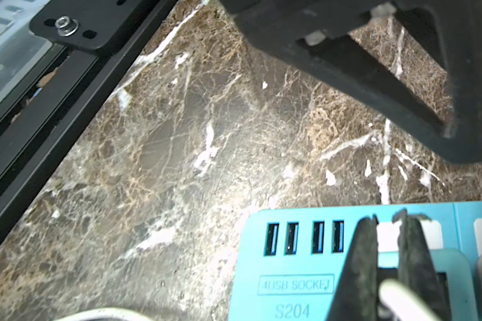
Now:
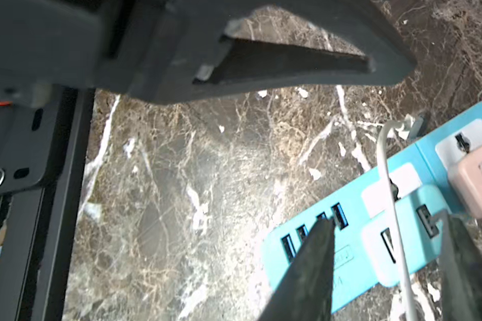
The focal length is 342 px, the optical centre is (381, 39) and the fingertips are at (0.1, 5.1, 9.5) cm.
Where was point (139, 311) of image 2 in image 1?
[108, 216]
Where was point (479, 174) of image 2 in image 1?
out of view
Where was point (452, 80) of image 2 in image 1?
out of view
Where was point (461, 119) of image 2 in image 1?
out of view
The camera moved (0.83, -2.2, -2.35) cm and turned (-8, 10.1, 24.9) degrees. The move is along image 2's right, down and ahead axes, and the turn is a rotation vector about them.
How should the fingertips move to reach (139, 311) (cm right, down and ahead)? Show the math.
In image 1: (108, 216)
Lens distortion: small, but non-square pixels can throw off triangulation
Depth by eye ≈ 20.6 cm
Right of the camera ≈ -14.7 cm
Down from the camera ≈ 15.3 cm
Offset = (right, down, depth) − fingertips = (-14.7, 15.3, 20.6) − (0.1, 5.1, 9.5) = (-14.8, 10.2, 11.1) cm
Is that point where the fingertips would close? no
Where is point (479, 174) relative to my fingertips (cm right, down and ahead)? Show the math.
In image 1: out of view, so can't triangulate
Depth by eye ≈ 15.2 cm
Right of the camera ≈ 4.4 cm
Down from the camera ≈ 5.6 cm
Offset = (right, down, depth) − fingertips = (4.4, 5.6, 15.2) − (0.1, 5.1, 9.5) = (4.3, 0.5, 5.7) cm
Is that point where the fingertips would close? no
